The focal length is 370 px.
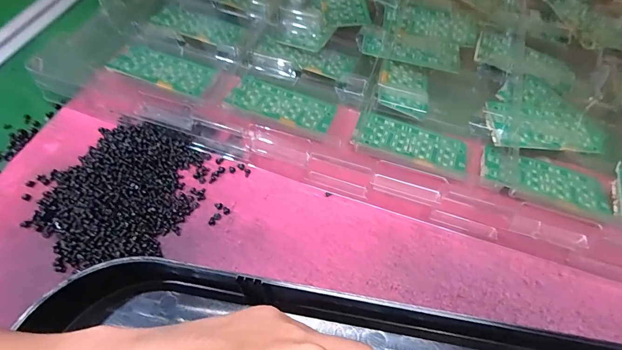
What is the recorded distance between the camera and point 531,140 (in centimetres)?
30.6

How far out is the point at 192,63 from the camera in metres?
0.357

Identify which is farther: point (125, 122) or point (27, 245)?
point (125, 122)

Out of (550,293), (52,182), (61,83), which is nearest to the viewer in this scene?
(550,293)

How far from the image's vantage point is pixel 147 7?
1.249 ft

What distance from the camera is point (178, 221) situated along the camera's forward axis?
0.921 ft

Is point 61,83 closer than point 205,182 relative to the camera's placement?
No

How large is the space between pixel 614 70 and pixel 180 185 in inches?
16.28

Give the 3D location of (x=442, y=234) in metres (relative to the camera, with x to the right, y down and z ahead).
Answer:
(0.099, 0.045, 0.282)

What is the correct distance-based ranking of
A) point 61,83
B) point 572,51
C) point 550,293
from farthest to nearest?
point 572,51 → point 61,83 → point 550,293

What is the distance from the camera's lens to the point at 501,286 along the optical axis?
10.37 inches

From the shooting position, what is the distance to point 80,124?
0.321 m

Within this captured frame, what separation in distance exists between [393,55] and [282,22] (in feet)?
0.388

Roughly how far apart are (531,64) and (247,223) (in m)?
0.313

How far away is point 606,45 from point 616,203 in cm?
18.8

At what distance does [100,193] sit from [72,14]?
0.258 meters

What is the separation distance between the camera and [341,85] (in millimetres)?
330

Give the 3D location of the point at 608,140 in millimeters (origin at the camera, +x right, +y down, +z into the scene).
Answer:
(256, -29, 321)

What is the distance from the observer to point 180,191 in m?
0.293

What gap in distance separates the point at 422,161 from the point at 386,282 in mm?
101

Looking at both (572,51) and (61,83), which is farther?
(572,51)

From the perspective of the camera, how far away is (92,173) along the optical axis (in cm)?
28.3

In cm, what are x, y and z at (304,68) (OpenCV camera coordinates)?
(-0.6, -9.9, 34.8)
